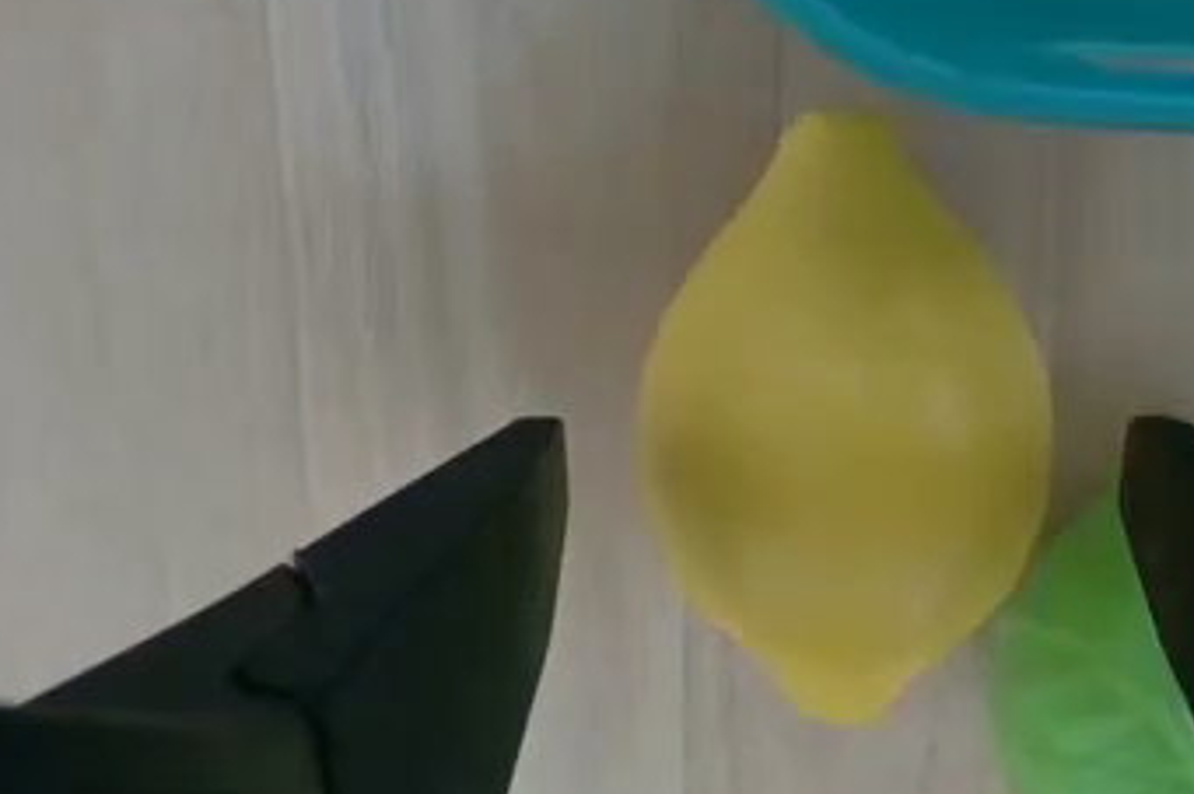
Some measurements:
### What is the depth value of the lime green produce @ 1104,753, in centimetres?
About 12.5 cm.

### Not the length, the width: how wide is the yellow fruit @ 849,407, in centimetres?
Looks like 5.0 cm.

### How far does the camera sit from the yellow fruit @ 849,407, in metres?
Roughly 0.116 m from the viewpoint.

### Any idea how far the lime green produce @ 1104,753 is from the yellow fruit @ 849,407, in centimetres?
I'd say 5.0 cm.

